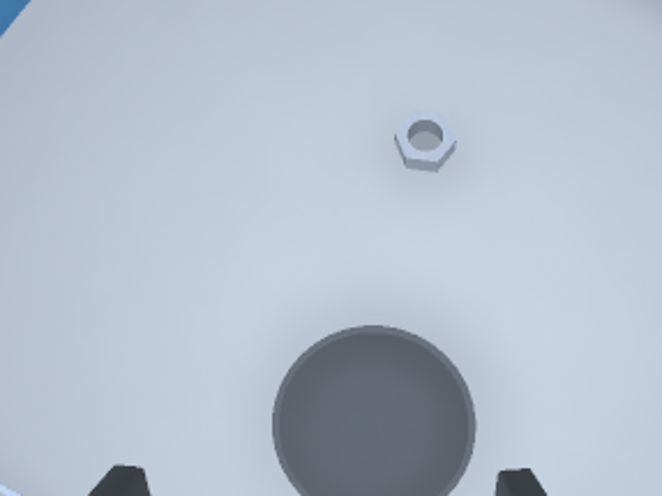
Q: How far from the camera would you say the bowl at pixel (374, 425) is?
A: 8.5 inches
Q: 20 inches: is the nut at pixel (425, 125) farther than that from the camera? Yes or no?
A: no
Q: i need the depth for point (17, 1)
A: 21.0 inches
Q: Estimate depth: point (208, 487).
A: 8.8 inches
Q: Is it point (457, 386) or point (420, 21) that's farther from the camera?
A: point (420, 21)
